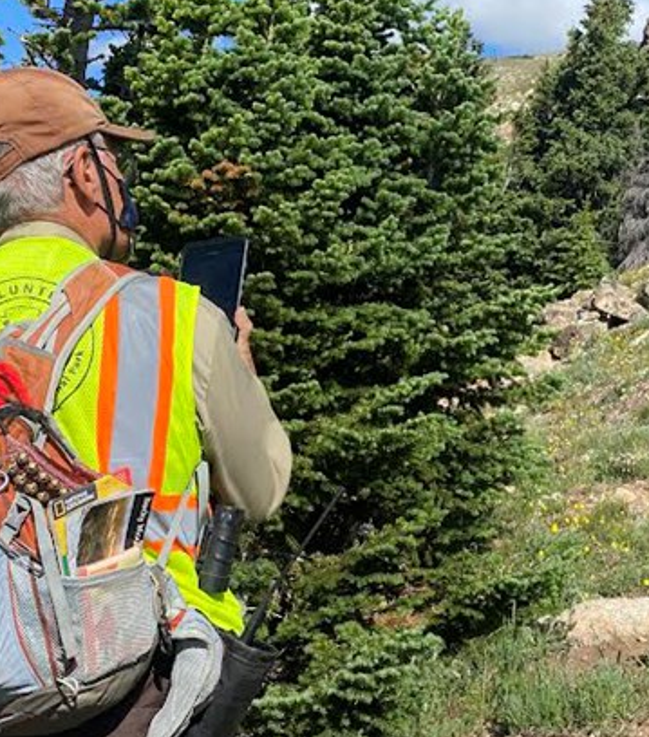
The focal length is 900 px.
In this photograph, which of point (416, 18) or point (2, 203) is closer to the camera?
point (2, 203)

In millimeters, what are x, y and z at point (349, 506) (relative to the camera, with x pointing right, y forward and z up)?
(171, 5919, -901)

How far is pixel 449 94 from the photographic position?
22.5 feet

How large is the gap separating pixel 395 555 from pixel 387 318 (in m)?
1.53

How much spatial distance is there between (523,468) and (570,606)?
1.09 meters

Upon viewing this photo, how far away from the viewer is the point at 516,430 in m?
6.77

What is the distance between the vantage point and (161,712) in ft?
6.53

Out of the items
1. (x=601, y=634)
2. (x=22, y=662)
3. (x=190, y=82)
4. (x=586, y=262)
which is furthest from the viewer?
(x=586, y=262)

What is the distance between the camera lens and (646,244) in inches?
1492

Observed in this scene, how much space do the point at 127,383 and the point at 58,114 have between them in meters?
0.69

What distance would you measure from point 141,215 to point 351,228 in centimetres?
132

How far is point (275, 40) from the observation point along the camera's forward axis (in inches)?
219

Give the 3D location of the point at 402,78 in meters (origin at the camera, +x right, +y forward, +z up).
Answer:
(0.60, 6.81, 2.21)

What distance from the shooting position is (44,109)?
213cm

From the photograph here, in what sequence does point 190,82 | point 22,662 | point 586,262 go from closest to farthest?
point 22,662, point 190,82, point 586,262

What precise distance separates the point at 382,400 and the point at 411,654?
1507 mm

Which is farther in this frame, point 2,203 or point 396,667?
point 396,667

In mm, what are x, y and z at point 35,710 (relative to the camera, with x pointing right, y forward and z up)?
(-546, 1763, -649)

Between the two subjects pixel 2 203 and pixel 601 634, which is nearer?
pixel 2 203

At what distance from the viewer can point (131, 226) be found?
7.58 feet

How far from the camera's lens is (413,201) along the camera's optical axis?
663 cm

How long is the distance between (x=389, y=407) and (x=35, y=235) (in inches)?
138

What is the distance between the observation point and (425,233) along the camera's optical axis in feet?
20.6
